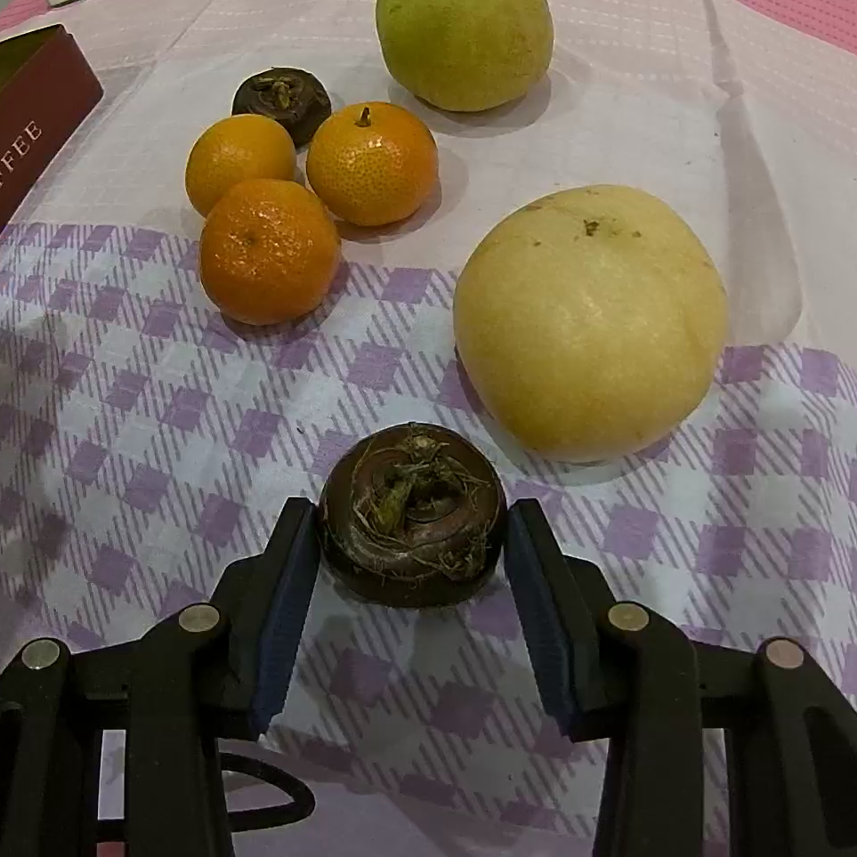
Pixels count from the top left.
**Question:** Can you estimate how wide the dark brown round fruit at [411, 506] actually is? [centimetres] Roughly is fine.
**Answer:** 4 cm

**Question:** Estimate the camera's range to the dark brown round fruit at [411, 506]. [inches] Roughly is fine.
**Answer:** 4 in

